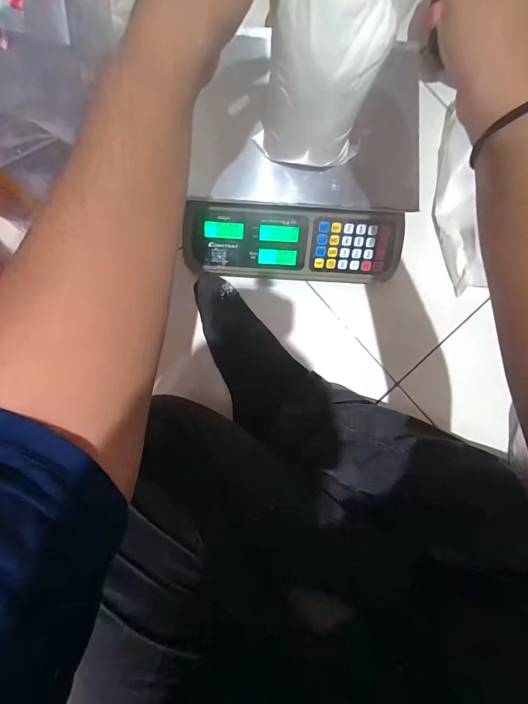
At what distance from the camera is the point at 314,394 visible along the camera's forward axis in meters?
0.454

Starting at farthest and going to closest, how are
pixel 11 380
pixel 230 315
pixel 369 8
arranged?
pixel 230 315, pixel 369 8, pixel 11 380

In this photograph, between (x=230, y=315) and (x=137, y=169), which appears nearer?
(x=137, y=169)

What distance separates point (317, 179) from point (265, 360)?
255mm

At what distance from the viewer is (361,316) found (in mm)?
544

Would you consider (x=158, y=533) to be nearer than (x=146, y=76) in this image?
No

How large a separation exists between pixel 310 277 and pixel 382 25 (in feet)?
0.922

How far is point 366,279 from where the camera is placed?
0.508 metres

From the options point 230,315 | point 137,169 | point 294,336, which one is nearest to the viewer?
point 137,169

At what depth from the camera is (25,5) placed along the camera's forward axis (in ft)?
0.621

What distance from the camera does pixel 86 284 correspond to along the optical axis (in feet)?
0.628

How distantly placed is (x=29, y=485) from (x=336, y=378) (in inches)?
17.50

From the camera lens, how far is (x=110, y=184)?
0.193m

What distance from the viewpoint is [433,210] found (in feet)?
1.806

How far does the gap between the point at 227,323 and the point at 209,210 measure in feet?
0.524

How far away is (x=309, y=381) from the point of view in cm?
45.5

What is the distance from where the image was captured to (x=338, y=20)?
26.9cm

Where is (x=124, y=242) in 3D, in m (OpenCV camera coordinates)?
(-0.087, -0.068, 0.204)

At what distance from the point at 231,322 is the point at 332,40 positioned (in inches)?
11.94

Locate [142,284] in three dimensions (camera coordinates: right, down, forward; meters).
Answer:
(-0.081, -0.045, 0.218)

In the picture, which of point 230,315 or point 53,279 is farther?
point 230,315

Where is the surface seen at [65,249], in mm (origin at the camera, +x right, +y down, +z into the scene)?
(-111, -57, 182)

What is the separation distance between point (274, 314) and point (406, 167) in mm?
271
